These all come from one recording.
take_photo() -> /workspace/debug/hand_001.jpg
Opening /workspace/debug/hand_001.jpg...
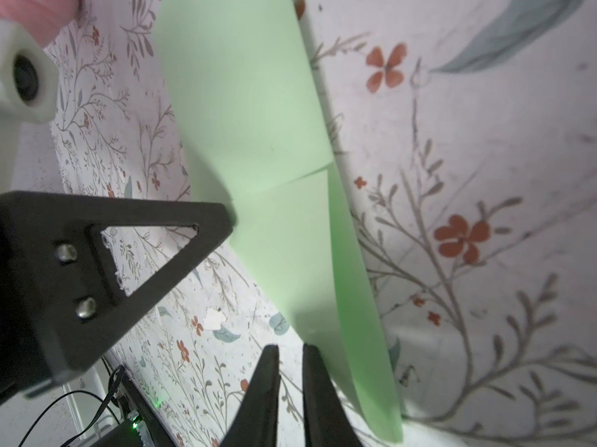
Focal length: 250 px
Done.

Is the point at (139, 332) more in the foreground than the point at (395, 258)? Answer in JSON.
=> {"estimate": false}
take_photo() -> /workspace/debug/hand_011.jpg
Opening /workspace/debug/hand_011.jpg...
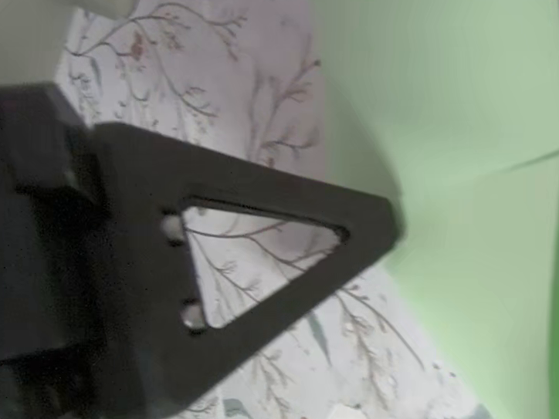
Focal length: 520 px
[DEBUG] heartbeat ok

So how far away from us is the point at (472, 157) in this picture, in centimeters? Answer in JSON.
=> {"estimate_cm": 14.0}
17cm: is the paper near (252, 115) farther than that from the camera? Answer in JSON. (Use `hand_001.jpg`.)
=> {"estimate": false}
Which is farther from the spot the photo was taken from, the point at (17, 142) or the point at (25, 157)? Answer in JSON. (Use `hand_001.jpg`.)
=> {"estimate": "point at (25, 157)"}
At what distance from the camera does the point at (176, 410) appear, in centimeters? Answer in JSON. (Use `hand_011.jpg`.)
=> {"estimate_cm": 13.2}
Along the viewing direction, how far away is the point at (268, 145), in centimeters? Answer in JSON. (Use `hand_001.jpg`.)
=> {"estimate_cm": 10.0}
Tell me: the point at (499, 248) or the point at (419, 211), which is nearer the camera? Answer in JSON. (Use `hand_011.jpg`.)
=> {"estimate": "point at (499, 248)"}
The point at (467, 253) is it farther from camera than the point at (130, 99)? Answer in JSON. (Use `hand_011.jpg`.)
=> {"estimate": false}
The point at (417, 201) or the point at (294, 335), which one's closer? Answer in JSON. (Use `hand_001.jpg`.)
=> {"estimate": "point at (417, 201)"}
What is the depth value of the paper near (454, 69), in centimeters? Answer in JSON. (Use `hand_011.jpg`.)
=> {"estimate_cm": 14.6}
